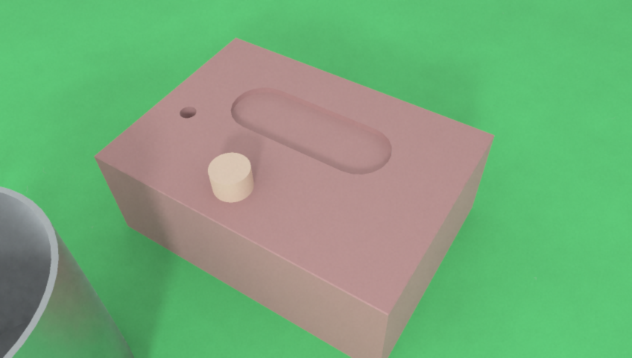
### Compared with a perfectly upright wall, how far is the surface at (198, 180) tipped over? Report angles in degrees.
90

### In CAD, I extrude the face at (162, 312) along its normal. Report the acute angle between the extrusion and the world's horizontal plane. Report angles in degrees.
90

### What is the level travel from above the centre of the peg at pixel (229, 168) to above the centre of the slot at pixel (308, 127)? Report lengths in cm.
5.2

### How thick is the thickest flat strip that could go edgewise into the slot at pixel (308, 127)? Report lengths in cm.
3.4

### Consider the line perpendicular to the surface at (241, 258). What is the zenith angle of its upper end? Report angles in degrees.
90

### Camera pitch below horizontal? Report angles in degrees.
49

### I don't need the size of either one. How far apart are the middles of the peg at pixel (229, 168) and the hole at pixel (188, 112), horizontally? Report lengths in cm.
6.0

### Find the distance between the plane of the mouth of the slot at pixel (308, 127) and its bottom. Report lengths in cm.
0.4

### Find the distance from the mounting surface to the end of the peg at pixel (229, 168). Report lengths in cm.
1.3

